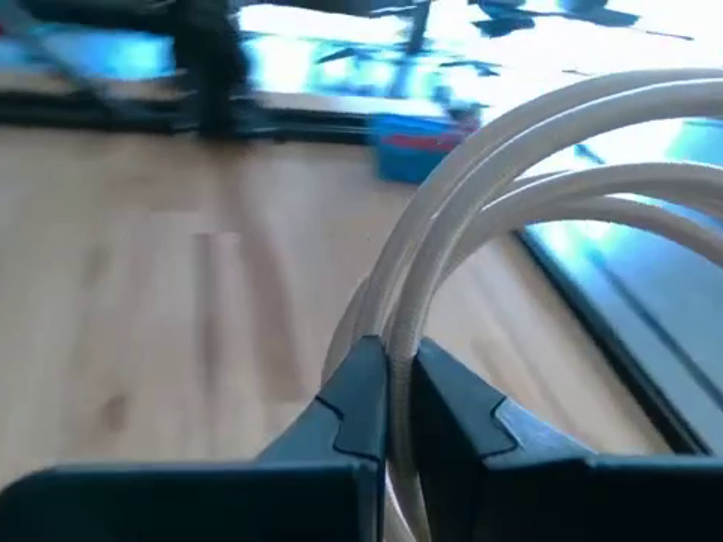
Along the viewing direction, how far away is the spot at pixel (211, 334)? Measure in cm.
44.8 centimetres
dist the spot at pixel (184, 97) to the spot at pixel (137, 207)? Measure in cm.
21.3 centimetres
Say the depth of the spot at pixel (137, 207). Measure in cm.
56.1 centimetres
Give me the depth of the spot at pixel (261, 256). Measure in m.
0.542 metres
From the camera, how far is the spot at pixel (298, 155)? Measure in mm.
721 millimetres
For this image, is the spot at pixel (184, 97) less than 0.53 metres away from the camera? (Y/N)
N
